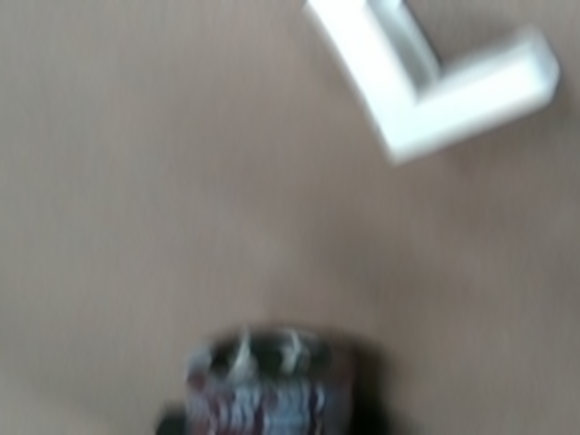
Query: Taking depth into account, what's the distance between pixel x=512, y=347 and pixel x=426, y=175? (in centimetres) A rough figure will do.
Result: ~4 centimeters
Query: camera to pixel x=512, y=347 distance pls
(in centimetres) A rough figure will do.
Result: ~15 centimeters
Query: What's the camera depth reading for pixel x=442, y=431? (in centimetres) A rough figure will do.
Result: ~15 centimeters
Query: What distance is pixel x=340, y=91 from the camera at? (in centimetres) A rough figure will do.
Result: ~14 centimeters
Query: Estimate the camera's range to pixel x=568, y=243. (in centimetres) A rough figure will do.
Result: ~14 centimeters
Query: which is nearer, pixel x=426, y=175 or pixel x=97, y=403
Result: pixel x=426, y=175
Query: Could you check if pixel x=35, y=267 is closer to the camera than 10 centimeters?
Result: no
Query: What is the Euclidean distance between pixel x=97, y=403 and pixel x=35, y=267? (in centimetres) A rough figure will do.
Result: ~3 centimeters
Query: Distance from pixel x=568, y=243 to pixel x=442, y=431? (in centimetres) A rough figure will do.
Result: ~5 centimeters
